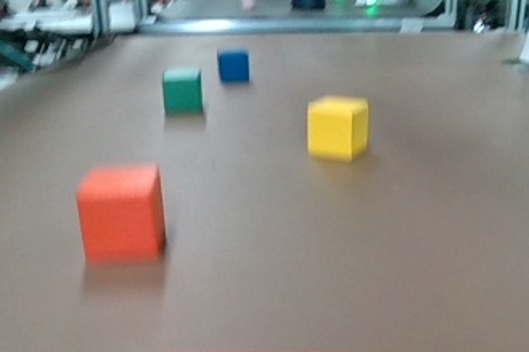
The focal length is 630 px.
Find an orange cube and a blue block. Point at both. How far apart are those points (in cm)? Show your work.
Orange cube: pixel (119, 198), depth ≈ 40.7 cm
Blue block: pixel (233, 61), depth ≈ 105.8 cm
Offset across the image ≈ 26.1 cm
Depth offset = 105.8 − 40.7 = 65.1 cm
Total distance = √(offset across the image² + depth offset²) = √(26.1² + 65.1²) = 70.1 cm
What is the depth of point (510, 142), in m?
0.687
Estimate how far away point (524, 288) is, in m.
0.379
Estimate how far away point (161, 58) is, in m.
1.366
